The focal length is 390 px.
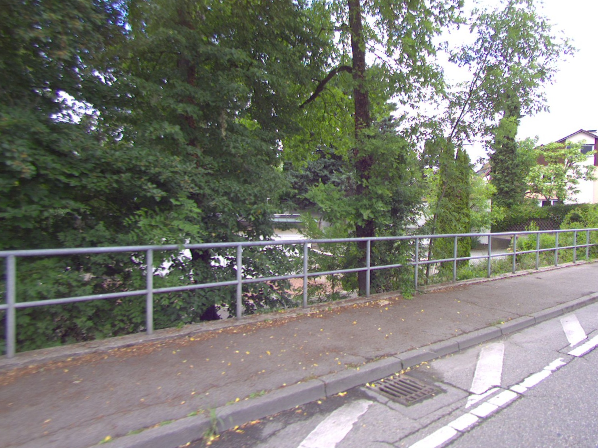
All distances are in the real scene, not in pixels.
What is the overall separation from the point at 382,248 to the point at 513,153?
27164 millimetres

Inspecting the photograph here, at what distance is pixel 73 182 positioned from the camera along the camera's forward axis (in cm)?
424

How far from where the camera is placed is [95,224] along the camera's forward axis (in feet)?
16.2

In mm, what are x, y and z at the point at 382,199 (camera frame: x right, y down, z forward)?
(1465, -416, 6826)

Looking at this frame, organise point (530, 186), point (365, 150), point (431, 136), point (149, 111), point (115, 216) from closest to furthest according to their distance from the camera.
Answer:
point (115, 216), point (149, 111), point (365, 150), point (431, 136), point (530, 186)

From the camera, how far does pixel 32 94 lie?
4.96 metres

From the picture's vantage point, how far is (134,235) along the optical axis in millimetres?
4872

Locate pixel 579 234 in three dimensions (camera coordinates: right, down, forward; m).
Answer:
(10.35, 0.39, 14.06)

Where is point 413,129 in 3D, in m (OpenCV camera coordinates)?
(2.15, -1.71, 7.27)

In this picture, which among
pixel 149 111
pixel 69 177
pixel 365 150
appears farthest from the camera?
pixel 365 150

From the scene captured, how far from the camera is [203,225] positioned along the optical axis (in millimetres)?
5523

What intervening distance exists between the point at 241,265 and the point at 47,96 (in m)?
3.40

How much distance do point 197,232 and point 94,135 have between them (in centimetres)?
176

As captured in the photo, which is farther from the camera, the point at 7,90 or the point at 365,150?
the point at 365,150

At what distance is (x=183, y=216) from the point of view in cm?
538

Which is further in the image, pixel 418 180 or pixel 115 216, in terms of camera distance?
pixel 418 180

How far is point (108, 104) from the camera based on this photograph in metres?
5.46

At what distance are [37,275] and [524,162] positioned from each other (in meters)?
36.1

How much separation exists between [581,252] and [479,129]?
712 cm

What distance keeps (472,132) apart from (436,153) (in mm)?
937

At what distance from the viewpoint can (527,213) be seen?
2890 cm

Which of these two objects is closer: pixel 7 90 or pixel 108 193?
pixel 7 90

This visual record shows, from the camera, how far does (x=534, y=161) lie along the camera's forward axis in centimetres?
3186
